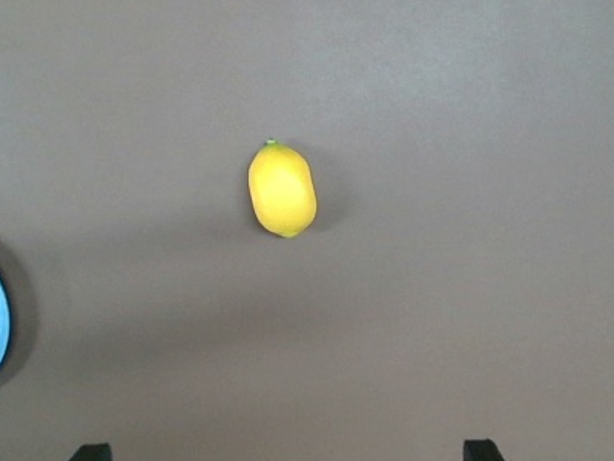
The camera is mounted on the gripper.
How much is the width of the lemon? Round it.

0.06 m

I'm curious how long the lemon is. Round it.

0.10 m

